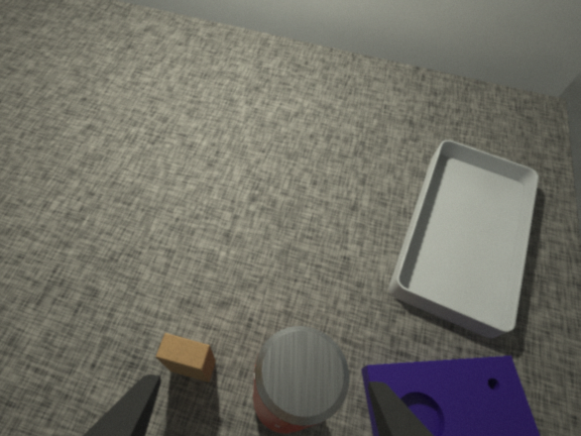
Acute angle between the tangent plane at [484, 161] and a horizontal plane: 90 deg
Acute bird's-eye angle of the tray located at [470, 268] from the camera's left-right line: 67 deg
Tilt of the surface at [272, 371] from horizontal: 0 deg
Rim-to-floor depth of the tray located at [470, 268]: 23 mm
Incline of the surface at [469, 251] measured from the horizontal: 0 deg
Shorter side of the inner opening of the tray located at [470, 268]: 104 mm
